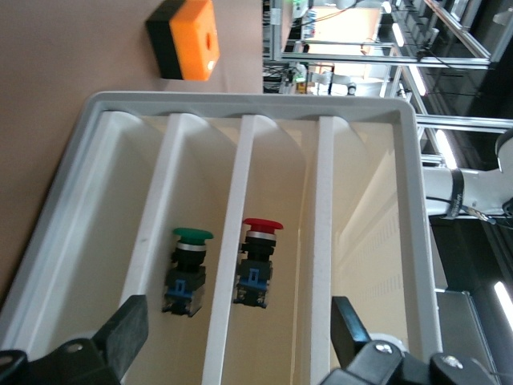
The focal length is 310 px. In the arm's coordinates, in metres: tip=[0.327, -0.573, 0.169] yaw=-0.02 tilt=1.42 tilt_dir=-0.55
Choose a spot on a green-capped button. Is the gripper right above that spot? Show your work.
Green-capped button: at (188, 269)
Spot straight below the gripper: left of the image
Offset right in the image: about 0.087 m
Offset up in the image: about -0.075 m
Image right, in the arm's axes = (cos(yaw), sin(yaw)) = (cos(-0.02), sin(-0.02)) = (1.000, -0.020)
Image up, in the arm's axes = (-sin(yaw), cos(yaw)) = (0.020, 1.000)
Move = offset right * image right + offset up * image up = 0.087 * (1.000, -0.020) + (-0.075) * (0.020, 1.000) = (0.085, -0.077) m
Target = tip + move = (0.327, -0.573) + (0.085, -0.077) = (0.412, -0.650) m
Distance to move = sqrt(0.085^2 + (-0.077)^2) = 0.115 m
Lined up (within 0.02 m)? 0.115 >= 0.02, so no
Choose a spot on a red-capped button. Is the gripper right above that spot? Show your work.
Red-capped button: at (258, 260)
Spot straight below the gripper: left of the image
Offset right in the image: about 0.099 m
Offset up in the image: about -0.066 m
Image right, in the arm's axes = (cos(yaw), sin(yaw)) = (cos(-0.02), sin(-0.02)) = (1.000, -0.020)
Image up, in the arm's axes = (-sin(yaw), cos(yaw)) = (0.020, 1.000)
Move = offset right * image right + offset up * image up = 0.099 * (1.000, -0.020) + (-0.066) * (0.020, 1.000) = (0.098, -0.068) m
Target = tip + move = (0.327, -0.573) + (0.098, -0.068) = (0.425, -0.641) m
Distance to move = sqrt(0.098^2 + (-0.068)^2) = 0.119 m
Lined up (within 0.02 m)? 0.119 >= 0.02, so no
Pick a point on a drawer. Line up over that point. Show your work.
Drawer: at (276, 177)
Spot straight below the gripper: left of the image
Offset right in the image: about 0.215 m
Offset up in the image: about -0.049 m
Image right, in the arm's axes = (cos(yaw), sin(yaw)) = (cos(-0.02), sin(-0.02)) = (1.000, -0.020)
Image up, in the arm's axes = (-sin(yaw), cos(yaw)) = (0.020, 1.000)
Move = offset right * image right + offset up * image up = 0.215 * (1.000, -0.020) + (-0.049) * (0.020, 1.000) = (0.214, -0.053) m
Target = tip + move = (0.327, -0.573) + (0.214, -0.053) = (0.541, -0.626) m
Distance to move = sqrt(0.214^2 + (-0.053)^2) = 0.220 m
Lined up already (within 0.02 m)? 0.220 >= 0.02, so no
